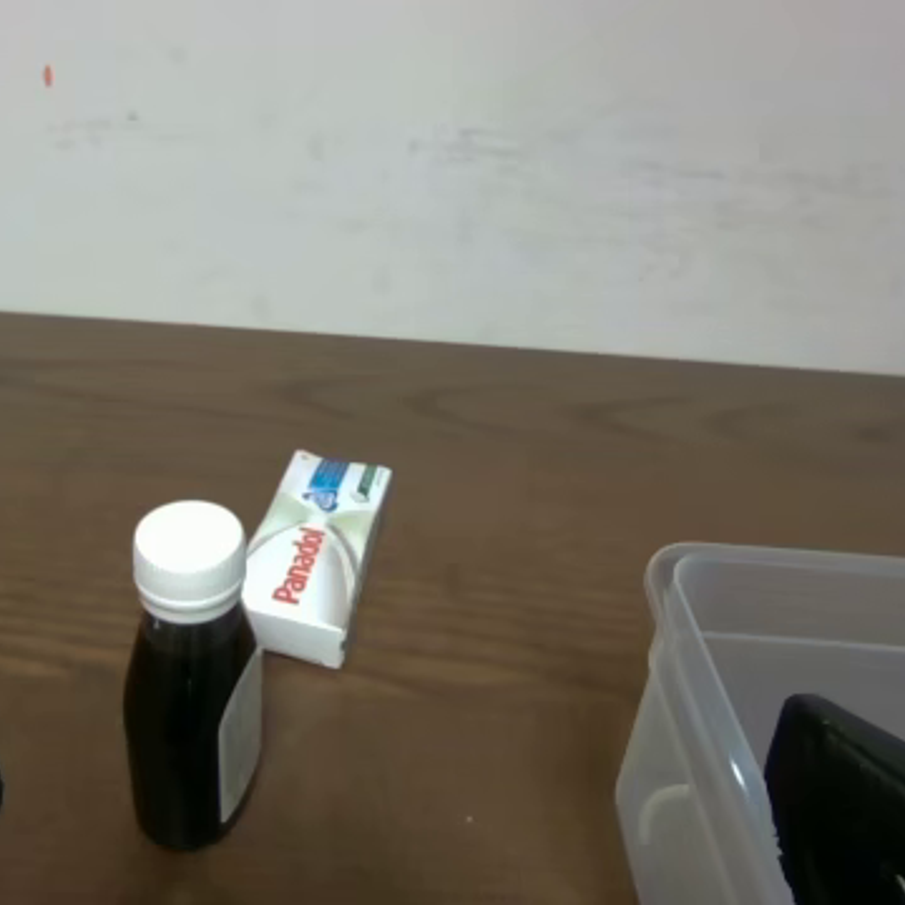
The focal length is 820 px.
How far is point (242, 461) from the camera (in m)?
0.462
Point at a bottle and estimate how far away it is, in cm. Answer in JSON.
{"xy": [192, 692], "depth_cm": 22.4}
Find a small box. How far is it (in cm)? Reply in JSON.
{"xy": [320, 524], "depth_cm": 36.7}
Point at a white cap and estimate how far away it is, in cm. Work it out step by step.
Pixel: (192, 531)
Endpoints: (189, 501), (189, 622)
Apparent size = 622 - 501 = 121 px
Physical size ≈ 3.4 cm
Depth = focal length · physical size / apparent size = 820 · 3.4 / 121 = 23.0 cm
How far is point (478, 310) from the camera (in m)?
0.605
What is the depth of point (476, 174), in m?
0.552
